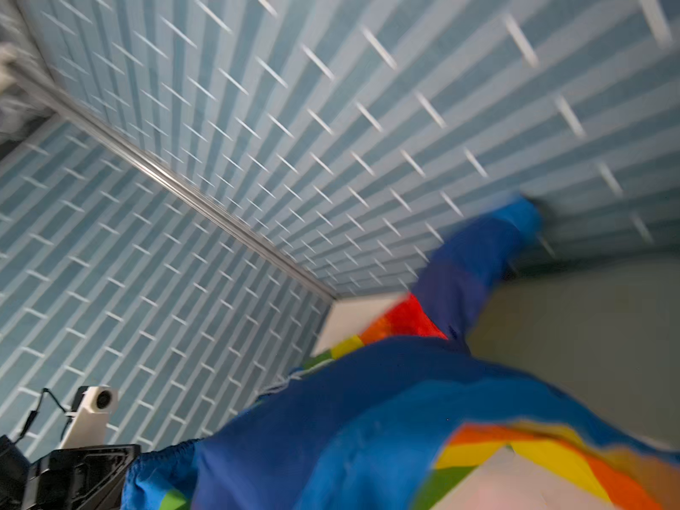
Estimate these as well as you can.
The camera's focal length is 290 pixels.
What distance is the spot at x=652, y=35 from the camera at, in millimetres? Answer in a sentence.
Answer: The distance between the lens and the spot at x=652, y=35 is 220 millimetres.
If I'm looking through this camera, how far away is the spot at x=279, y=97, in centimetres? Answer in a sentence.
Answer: In this image, the depth of the spot at x=279, y=97 is roughly 39.4 centimetres.
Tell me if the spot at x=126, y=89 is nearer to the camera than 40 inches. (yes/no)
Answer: yes
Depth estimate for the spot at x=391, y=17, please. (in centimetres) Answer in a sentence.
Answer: The z-distance from the camera to the spot at x=391, y=17 is 27.2 centimetres.
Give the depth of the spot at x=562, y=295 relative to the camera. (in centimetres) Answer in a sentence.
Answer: The spot at x=562, y=295 sits 38.8 centimetres from the camera.
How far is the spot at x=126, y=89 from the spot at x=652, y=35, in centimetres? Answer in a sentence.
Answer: Between the spot at x=126, y=89 and the spot at x=652, y=35, the distance is 70.1 centimetres.
